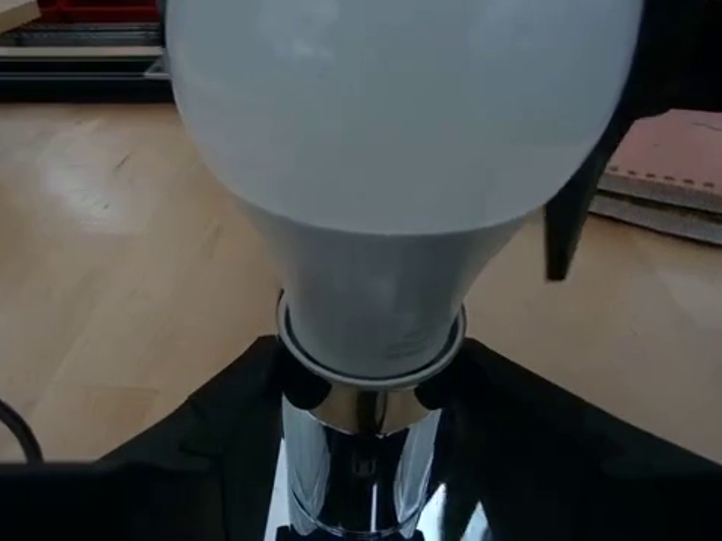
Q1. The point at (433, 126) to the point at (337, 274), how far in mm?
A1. 23 millimetres

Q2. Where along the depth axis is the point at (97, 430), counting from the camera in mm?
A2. 159 millimetres

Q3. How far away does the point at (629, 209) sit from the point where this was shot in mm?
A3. 270 millimetres

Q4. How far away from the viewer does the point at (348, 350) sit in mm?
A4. 83 millimetres

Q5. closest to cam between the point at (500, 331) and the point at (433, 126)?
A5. the point at (433, 126)

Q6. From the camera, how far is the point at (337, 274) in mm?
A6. 67 millimetres

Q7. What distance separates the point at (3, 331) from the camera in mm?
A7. 189 millimetres

